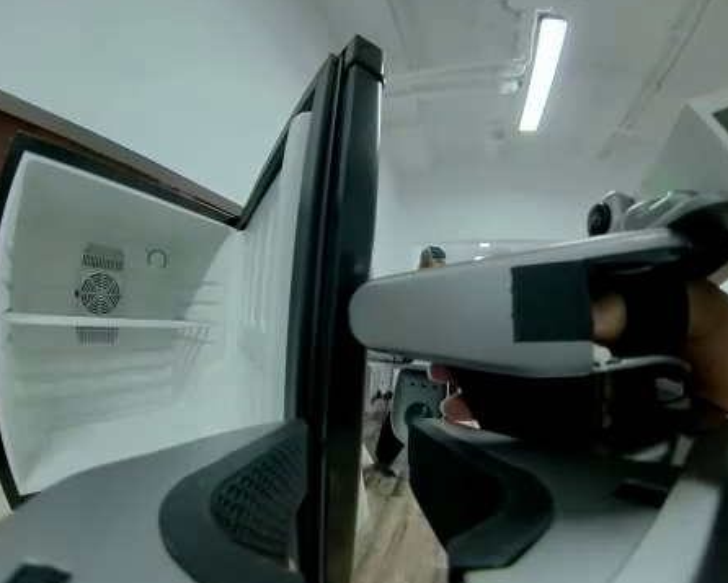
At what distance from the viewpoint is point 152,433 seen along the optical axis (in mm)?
433

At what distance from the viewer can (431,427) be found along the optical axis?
0.086m

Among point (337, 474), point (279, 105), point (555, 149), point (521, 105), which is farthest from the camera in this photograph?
point (555, 149)

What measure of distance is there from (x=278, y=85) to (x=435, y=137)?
207.5 cm

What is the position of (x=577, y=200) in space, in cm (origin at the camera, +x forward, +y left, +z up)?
(249.6, -271.4, 117.5)

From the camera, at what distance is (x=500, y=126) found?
210.8cm

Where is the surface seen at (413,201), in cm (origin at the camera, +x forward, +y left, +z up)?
(323.4, -68.0, 122.6)

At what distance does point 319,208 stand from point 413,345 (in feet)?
0.223

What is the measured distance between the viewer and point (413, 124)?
7.545 feet

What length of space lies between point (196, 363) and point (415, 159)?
10.536ft

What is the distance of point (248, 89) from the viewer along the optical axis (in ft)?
2.592

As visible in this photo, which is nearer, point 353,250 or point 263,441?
point 263,441

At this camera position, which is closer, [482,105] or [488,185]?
[482,105]

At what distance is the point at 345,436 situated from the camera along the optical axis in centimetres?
9.7

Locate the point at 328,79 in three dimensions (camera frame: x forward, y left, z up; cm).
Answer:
(10.7, 1.8, 11.3)

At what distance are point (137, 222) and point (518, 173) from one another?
367.9 centimetres

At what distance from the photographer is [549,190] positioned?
2.617m

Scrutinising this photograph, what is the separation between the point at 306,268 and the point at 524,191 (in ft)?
11.779

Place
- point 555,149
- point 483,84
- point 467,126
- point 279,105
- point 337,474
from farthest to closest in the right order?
point 555,149, point 467,126, point 483,84, point 279,105, point 337,474

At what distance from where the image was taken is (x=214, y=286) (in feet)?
1.536

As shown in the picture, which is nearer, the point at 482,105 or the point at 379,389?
the point at 482,105

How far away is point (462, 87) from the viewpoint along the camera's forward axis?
1.536 metres

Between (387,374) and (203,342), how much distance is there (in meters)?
2.766
